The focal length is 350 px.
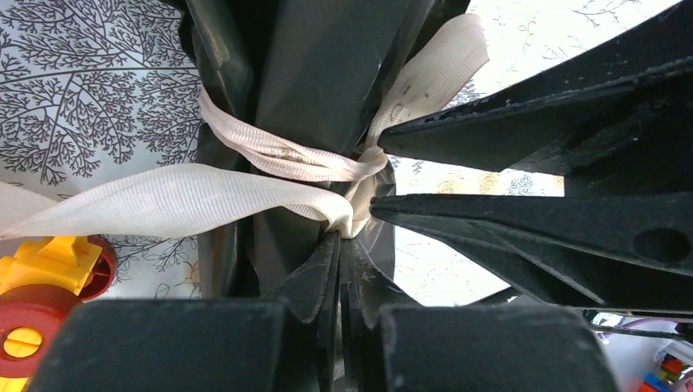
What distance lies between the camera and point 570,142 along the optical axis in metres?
0.111

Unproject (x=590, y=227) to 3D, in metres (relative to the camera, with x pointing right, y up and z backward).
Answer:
(0.057, -0.007, -0.082)

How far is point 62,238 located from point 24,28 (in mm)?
79

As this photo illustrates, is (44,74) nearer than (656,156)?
No

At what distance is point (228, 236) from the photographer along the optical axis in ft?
0.433

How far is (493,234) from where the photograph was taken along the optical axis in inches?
4.33

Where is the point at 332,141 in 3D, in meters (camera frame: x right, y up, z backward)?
(-0.005, 0.020, -0.119)

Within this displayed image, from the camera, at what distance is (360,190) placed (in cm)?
14.8

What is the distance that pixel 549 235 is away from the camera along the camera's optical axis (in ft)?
0.287

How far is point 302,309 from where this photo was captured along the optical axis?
0.237ft

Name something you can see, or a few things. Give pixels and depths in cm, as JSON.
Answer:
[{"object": "cream ribbon", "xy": [163, 200], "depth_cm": 10.4}]

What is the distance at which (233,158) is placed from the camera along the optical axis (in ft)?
0.416

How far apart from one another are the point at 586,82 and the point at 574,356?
0.292 ft

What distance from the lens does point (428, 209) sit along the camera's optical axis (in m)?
0.108

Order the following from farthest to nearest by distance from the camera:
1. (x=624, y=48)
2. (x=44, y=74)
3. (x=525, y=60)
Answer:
1. (x=525, y=60)
2. (x=44, y=74)
3. (x=624, y=48)

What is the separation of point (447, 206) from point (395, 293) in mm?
35

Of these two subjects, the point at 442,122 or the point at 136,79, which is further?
the point at 136,79

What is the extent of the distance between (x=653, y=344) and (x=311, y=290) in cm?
84.7
